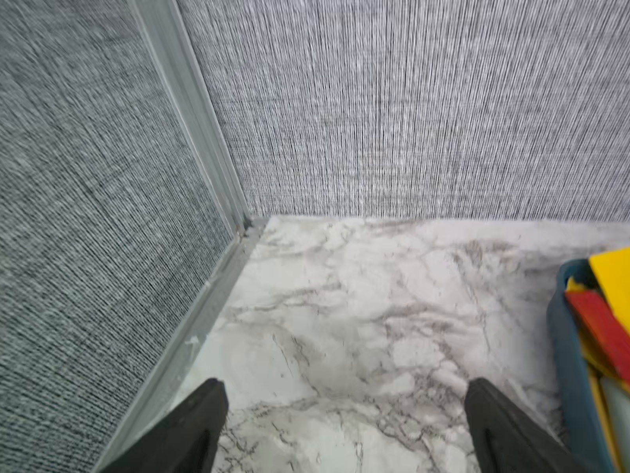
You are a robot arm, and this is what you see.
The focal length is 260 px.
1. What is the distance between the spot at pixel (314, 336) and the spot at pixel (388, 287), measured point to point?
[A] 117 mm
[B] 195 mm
A
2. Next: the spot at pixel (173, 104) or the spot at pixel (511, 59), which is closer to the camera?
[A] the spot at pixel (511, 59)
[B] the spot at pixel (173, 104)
A
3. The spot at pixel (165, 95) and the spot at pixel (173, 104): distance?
15 mm
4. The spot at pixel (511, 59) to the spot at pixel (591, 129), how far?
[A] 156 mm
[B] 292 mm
A
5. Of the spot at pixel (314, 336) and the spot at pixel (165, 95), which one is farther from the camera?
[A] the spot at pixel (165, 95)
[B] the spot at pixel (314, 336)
A
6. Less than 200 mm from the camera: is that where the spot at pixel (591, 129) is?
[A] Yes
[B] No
B
